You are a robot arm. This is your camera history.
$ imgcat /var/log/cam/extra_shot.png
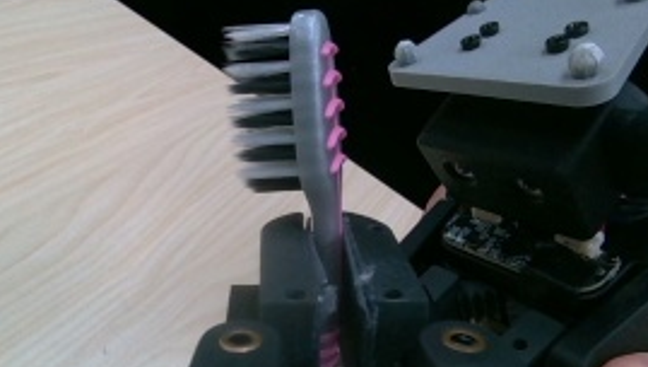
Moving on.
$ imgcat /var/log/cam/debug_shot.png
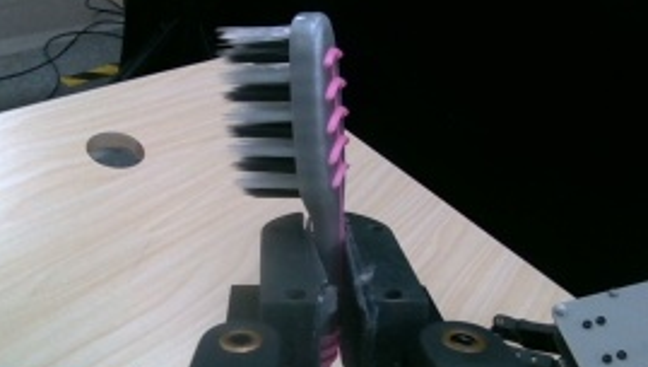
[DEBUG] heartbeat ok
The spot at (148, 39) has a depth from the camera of 58.9 inches.
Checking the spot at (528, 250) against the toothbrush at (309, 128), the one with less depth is the toothbrush at (309, 128).
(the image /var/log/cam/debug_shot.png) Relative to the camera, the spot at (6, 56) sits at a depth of 61.5 inches.
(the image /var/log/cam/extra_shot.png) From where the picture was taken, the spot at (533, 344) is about 5.0 inches away.
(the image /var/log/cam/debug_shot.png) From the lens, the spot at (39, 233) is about 13.8 inches away.
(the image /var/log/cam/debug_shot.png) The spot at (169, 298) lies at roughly 13.8 inches from the camera.
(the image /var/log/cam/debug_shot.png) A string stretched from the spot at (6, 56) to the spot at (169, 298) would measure 61.9 inches.
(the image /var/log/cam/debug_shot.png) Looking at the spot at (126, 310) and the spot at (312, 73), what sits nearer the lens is the spot at (312, 73).
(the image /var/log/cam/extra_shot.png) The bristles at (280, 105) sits 3.5 inches from the camera.
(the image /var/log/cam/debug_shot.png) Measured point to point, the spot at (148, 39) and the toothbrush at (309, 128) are 61.2 inches apart.
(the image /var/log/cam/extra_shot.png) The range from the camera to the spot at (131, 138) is 15.5 inches.
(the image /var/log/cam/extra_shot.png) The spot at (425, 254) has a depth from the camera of 6.5 inches.
